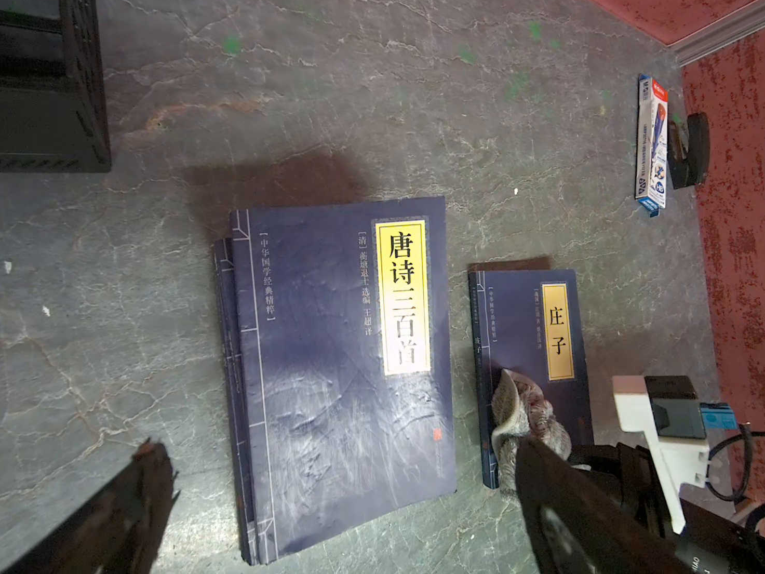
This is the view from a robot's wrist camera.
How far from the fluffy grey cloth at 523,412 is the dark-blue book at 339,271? ~20.8 centimeters
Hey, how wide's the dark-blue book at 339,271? Maybe 12.8 centimeters.
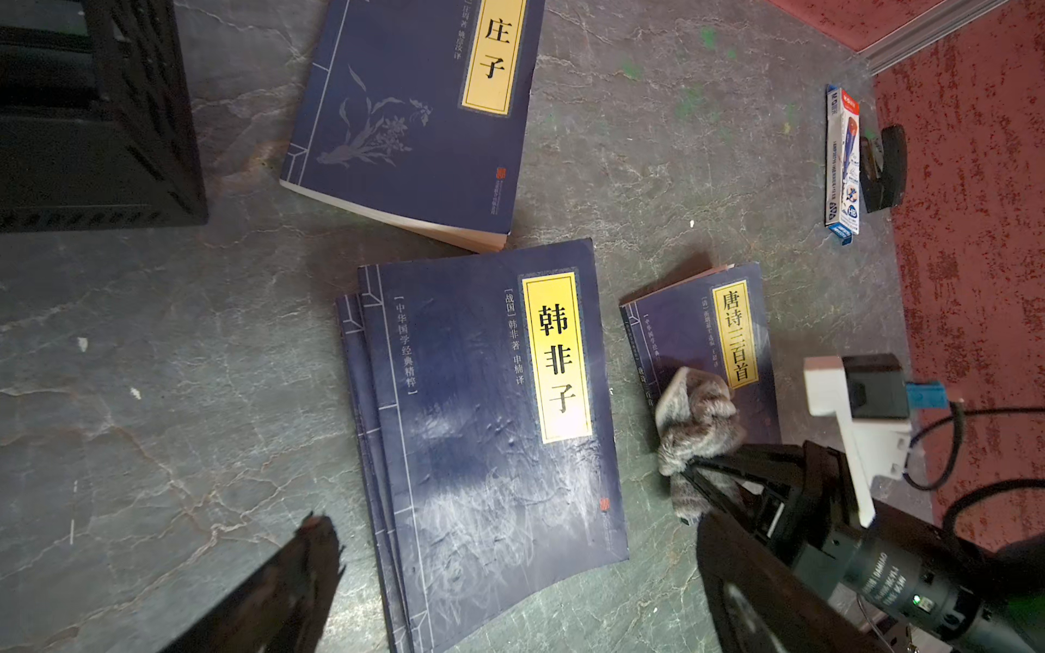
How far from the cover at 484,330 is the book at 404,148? ~11.7 centimeters
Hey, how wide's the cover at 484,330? Maybe 12.5 centimeters.
